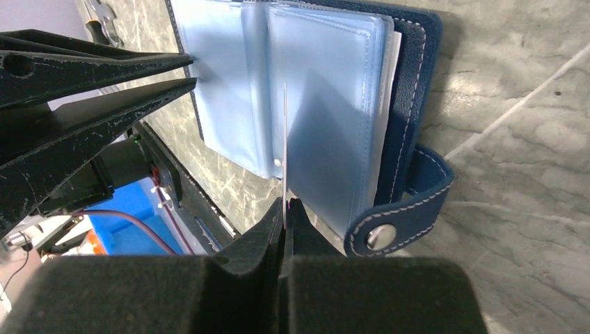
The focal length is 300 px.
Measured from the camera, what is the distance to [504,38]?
0.252ft

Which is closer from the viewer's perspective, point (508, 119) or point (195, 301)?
point (195, 301)

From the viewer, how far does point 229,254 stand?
79 millimetres

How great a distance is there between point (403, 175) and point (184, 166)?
1.012ft

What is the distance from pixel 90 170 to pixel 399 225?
0.421m

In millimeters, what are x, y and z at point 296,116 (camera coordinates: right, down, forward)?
(-2, -21, 130)

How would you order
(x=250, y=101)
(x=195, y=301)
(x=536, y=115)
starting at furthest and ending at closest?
(x=250, y=101), (x=536, y=115), (x=195, y=301)

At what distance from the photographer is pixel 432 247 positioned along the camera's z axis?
0.393ft

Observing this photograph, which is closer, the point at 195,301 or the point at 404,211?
the point at 195,301

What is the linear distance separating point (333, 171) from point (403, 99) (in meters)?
0.041

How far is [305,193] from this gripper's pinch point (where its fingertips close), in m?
0.012

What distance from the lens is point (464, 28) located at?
3.26 inches

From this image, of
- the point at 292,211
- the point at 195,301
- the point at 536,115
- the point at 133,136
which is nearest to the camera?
the point at 195,301

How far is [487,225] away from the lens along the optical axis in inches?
3.90

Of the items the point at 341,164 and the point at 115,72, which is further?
the point at 115,72

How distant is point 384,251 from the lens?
89 millimetres

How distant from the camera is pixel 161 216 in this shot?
0.607m

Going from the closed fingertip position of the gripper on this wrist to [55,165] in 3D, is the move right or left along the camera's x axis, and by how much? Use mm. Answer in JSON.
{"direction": "left", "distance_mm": 94}

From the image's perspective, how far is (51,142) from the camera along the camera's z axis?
12.0 cm

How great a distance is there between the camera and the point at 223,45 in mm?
146

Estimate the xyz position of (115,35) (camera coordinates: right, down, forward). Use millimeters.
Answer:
(-230, -161, 371)

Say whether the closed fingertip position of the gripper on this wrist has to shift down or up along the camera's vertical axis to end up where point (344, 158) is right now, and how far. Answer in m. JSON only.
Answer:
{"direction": "up", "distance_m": 0.021}

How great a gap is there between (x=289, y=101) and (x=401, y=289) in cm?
10.9

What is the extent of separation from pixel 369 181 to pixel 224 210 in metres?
0.225

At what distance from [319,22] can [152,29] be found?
0.750 ft

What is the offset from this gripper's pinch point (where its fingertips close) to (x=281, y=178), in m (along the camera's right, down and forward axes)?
(-0.005, -0.011, 0.025)

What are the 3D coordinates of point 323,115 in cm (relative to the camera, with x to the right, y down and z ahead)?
(0.9, -1.9, 11.6)
